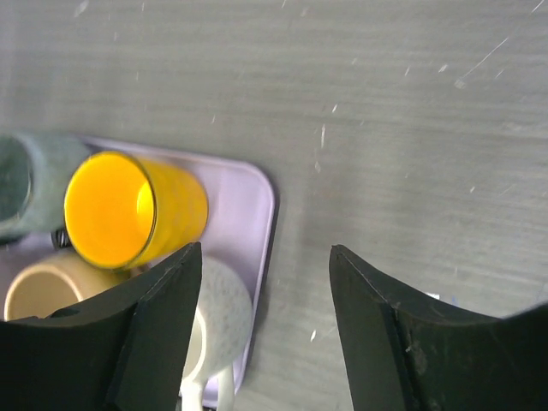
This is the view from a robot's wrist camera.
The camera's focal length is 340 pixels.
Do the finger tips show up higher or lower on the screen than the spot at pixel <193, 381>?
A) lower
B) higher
B
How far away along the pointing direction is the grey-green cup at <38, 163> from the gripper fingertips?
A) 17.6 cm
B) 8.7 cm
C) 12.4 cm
C
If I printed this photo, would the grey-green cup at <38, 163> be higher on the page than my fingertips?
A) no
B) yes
B
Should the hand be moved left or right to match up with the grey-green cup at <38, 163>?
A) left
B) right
A
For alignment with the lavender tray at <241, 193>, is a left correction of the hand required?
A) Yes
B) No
A
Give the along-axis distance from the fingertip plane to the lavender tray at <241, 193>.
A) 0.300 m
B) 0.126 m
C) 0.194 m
B
